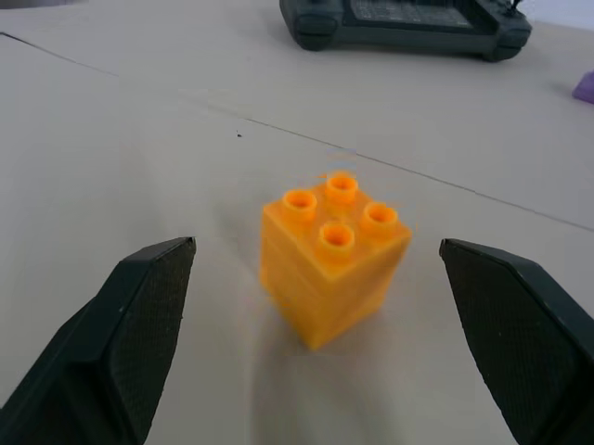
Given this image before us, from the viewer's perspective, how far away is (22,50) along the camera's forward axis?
10.43 inches

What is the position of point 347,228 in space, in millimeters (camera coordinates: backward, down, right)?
(-101, 1, 14)

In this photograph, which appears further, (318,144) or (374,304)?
(318,144)

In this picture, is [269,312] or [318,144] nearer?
[269,312]

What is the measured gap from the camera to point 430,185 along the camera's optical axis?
18.3cm

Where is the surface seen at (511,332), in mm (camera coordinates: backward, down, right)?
(-71, 21, 42)

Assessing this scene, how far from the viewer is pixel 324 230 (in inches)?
3.94

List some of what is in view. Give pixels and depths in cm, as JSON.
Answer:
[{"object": "orange cube", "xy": [329, 257], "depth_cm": 9.8}, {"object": "game controller", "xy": [408, 20], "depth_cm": 31.3}]

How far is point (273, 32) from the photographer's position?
0.333m

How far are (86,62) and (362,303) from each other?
0.865 feet

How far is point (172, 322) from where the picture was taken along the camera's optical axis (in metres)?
0.081

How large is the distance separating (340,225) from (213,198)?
0.079 meters

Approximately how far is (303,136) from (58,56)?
20.2 centimetres

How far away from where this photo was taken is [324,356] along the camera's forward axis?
11.5cm

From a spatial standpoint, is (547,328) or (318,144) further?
(318,144)

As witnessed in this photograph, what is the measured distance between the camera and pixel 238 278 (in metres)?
0.133

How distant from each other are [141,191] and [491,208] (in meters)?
0.163

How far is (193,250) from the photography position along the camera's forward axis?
0.102m
